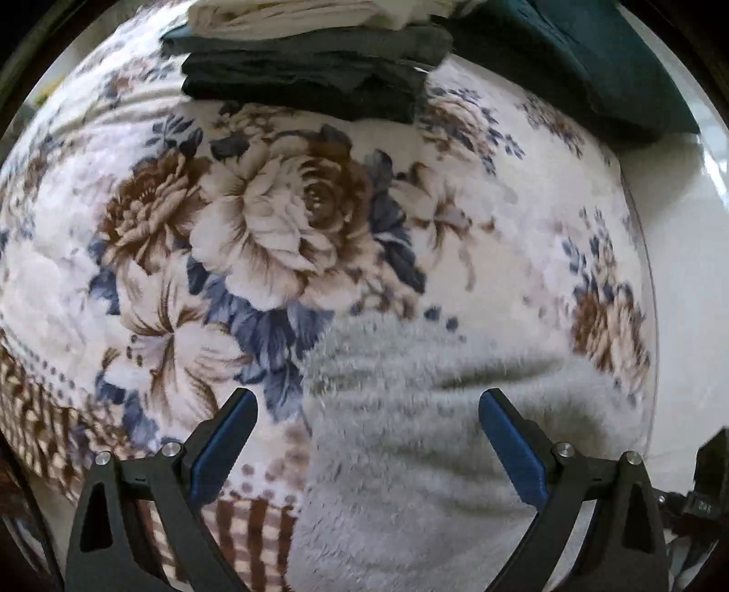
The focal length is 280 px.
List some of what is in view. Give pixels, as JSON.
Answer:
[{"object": "dark teal cloth", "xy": [614, 68]}]

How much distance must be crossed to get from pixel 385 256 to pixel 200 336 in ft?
0.609

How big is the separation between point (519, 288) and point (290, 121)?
13.10 inches

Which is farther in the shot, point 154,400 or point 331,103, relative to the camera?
point 331,103

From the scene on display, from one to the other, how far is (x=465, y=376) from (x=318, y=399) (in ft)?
0.435

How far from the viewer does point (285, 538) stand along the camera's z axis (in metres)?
0.188

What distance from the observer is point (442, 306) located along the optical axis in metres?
0.266

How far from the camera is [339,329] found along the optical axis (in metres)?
0.243

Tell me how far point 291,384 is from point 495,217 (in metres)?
0.291

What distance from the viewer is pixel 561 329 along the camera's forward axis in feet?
0.976

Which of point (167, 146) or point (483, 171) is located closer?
point (167, 146)

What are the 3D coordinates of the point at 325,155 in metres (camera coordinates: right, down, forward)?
(-0.044, -0.165, 0.273)

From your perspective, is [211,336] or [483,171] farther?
[483,171]

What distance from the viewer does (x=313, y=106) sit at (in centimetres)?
27.4

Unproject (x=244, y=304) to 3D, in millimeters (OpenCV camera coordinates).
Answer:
(-105, -2, 229)

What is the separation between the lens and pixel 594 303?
325 mm

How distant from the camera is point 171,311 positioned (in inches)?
8.34

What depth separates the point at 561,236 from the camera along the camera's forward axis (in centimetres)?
32.9
